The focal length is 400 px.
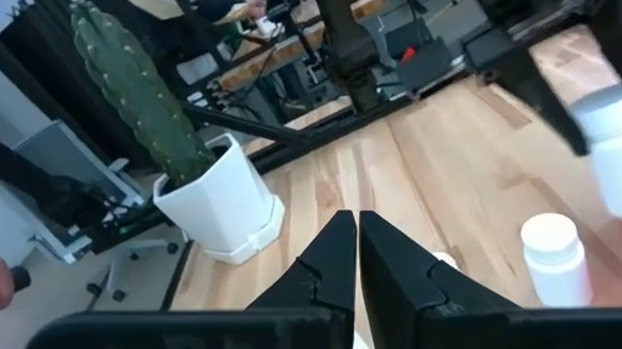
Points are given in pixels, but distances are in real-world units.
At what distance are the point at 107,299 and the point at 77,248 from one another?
0.395 m

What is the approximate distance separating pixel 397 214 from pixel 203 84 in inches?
62.31

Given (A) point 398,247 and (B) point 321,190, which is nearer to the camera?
(A) point 398,247

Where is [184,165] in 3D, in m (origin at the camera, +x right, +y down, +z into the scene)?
(-0.162, -0.011, 0.517)

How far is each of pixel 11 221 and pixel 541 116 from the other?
4462mm

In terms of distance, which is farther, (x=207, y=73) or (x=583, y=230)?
(x=207, y=73)

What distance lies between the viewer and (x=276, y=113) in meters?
1.856

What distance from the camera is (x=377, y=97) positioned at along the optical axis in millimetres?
699

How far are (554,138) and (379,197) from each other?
0.219 meters

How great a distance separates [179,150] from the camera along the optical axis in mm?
506

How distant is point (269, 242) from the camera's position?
0.563m

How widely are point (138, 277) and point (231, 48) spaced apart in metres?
1.559

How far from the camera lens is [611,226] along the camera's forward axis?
32.6cm

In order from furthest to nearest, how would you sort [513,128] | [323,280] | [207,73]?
1. [207,73]
2. [513,128]
3. [323,280]

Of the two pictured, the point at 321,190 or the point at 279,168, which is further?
the point at 279,168

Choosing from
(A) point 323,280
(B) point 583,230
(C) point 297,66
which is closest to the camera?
(A) point 323,280

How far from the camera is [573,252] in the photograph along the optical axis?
0.862 feet

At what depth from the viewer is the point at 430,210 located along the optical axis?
45.4 centimetres

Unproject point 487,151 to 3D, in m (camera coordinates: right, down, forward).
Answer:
(0.220, -0.029, 0.484)

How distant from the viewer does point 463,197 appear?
44.5 cm

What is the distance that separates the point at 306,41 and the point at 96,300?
2120 mm

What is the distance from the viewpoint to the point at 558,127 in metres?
0.217

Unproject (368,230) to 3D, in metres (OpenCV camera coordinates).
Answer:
(0.013, 0.013, 0.091)
